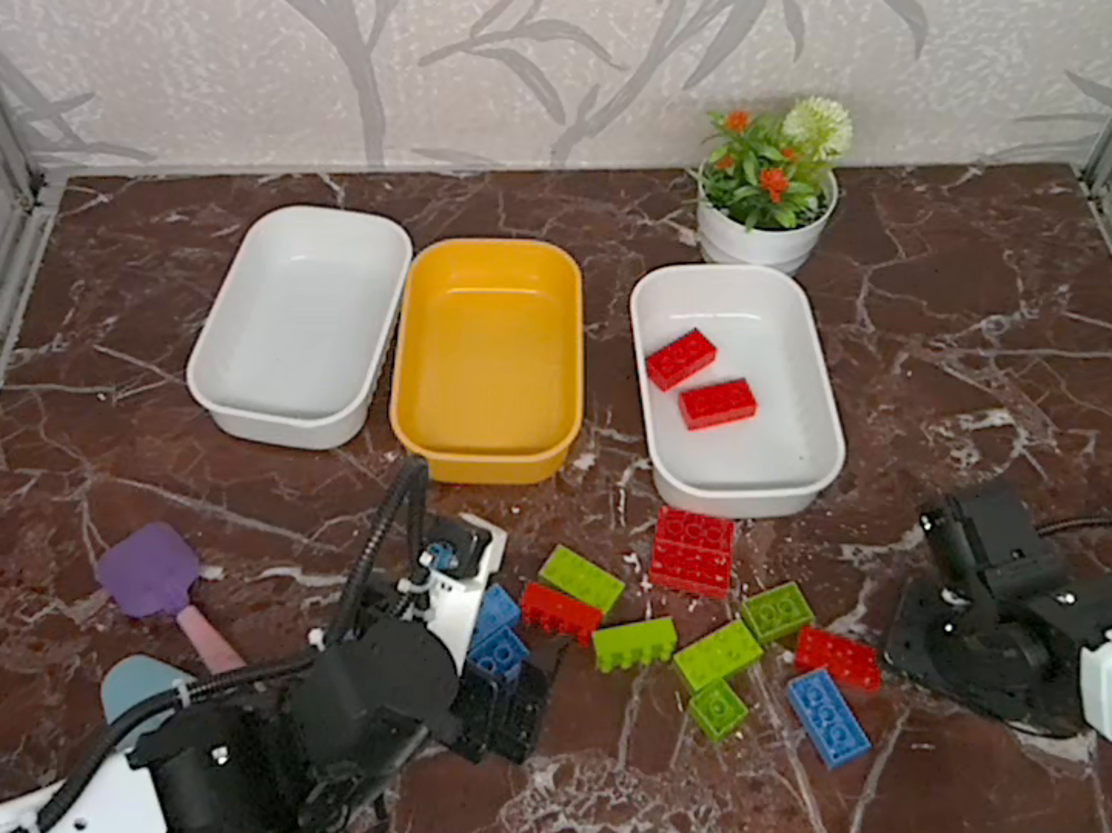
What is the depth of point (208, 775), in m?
0.568
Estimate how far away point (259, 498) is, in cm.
98.7
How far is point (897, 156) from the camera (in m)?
1.267
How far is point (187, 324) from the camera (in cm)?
111.2
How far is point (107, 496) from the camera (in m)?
0.986
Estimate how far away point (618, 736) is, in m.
0.857
